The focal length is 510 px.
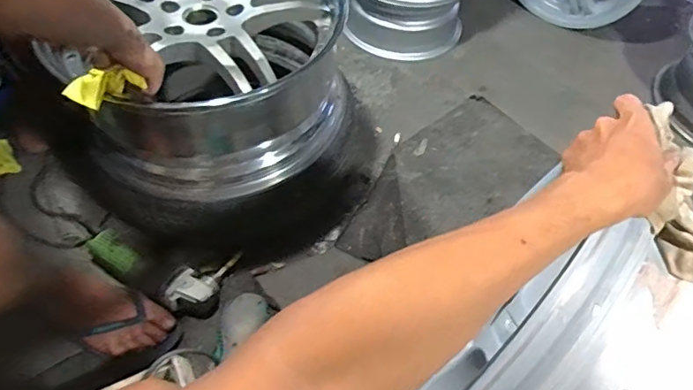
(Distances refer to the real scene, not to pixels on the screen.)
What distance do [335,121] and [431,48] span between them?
1.750ft

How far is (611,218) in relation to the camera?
1.093ft

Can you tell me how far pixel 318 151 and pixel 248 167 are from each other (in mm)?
129

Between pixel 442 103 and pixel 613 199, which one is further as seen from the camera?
pixel 442 103

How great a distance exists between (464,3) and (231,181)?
88.9 cm

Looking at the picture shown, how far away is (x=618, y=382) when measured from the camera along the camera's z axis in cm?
38.2

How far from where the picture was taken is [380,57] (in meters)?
1.35

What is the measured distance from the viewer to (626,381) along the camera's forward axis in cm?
38.1

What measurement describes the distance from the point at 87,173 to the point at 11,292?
42.9 cm

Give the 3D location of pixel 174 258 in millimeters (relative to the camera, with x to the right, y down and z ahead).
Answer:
(-304, 111, 953)

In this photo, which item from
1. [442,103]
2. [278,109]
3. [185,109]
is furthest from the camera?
[442,103]

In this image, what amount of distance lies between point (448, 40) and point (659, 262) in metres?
1.08

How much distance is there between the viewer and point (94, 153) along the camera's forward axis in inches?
40.38

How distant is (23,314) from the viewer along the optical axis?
0.89 m

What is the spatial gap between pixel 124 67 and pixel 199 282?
391mm

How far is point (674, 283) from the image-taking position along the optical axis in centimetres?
40.9

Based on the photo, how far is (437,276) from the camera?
29.7 cm

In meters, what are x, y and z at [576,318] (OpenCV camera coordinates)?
(0.171, 0.091, 0.372)

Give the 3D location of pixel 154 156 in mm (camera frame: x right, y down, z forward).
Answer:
(-329, -68, 911)

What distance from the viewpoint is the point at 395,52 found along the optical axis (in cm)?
135.5

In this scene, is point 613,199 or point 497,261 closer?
point 497,261

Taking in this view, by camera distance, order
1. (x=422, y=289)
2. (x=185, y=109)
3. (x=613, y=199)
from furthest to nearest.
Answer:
(x=185, y=109)
(x=613, y=199)
(x=422, y=289)

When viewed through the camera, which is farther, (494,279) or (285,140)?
(285,140)
